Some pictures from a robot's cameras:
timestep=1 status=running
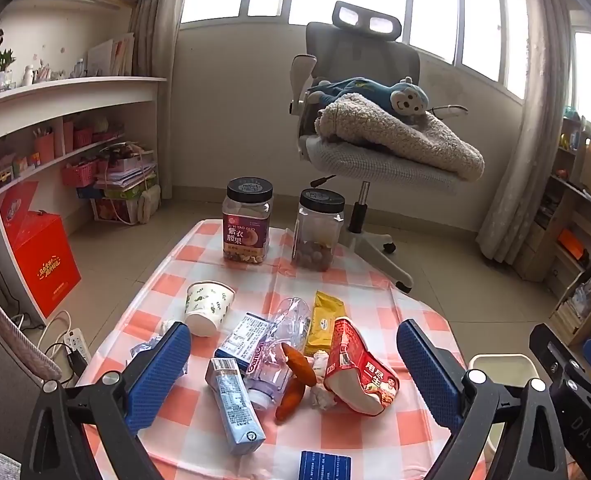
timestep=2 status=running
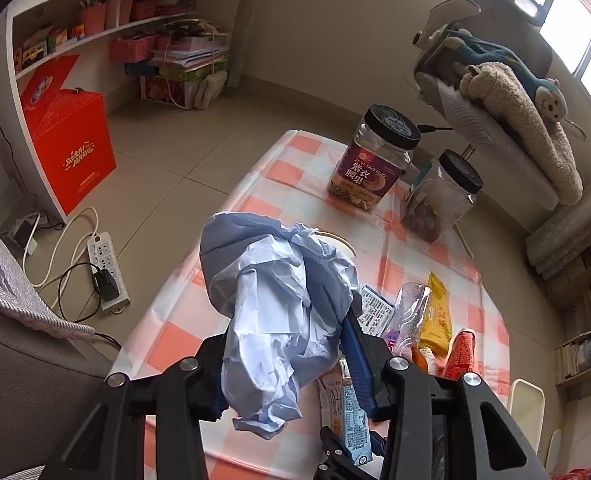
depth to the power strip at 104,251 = 0.501m
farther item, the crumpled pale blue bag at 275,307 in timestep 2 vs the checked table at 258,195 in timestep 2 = The checked table
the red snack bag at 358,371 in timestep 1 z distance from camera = 0.254m
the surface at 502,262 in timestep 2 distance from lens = 0.997m
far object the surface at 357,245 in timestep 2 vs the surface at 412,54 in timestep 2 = The surface at 412,54 in timestep 2
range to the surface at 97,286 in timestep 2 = 0.382m
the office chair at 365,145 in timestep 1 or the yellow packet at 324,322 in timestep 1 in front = The yellow packet
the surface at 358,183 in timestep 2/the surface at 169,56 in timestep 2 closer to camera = The surface at 358,183 in timestep 2
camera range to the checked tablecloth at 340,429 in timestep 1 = 0.261m
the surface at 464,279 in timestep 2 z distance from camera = 0.428m
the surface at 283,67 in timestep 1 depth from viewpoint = 1.099m
